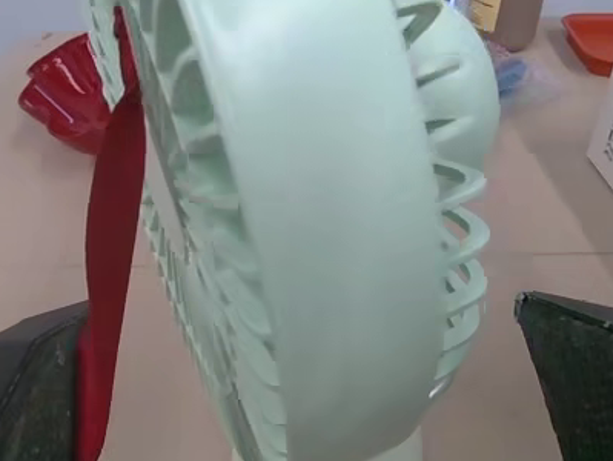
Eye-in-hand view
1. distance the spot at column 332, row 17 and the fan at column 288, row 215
2.0 cm.
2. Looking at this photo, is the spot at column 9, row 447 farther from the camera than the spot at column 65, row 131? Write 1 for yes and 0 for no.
0
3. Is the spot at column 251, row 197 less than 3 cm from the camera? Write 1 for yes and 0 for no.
0
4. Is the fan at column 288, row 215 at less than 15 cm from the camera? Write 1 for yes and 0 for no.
1
